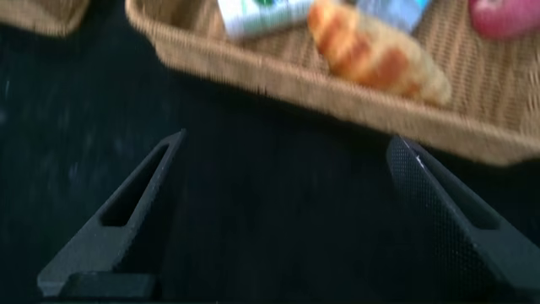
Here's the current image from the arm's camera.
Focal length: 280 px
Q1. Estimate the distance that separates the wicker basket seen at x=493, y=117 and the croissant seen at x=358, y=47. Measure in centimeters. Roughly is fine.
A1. I get 18 cm.

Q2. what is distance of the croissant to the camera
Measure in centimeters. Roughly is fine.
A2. Approximately 21 cm.

